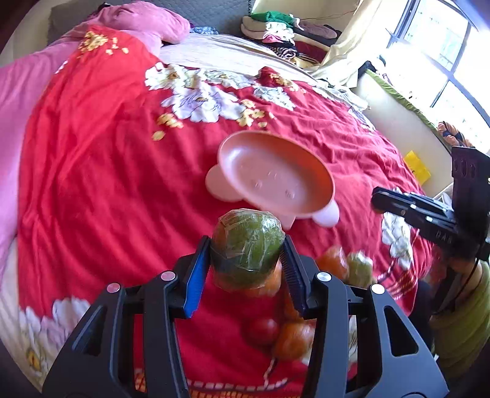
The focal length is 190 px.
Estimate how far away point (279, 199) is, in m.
0.231
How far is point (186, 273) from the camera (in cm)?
8.1
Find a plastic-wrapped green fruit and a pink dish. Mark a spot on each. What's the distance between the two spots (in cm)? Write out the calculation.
Plastic-wrapped green fruit: at (246, 245), depth ≈ 9.7 cm
Pink dish: at (269, 174), depth ≈ 25.1 cm
Difference across the image ≈ 6.3 cm
Depth difference = 25.1 - 9.7 = 15.4 cm
Distance = sqrt(difference across the image^2 + depth difference^2) = sqrt(6.3^2 + 15.4^2) = 16.6 cm
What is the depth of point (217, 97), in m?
0.333
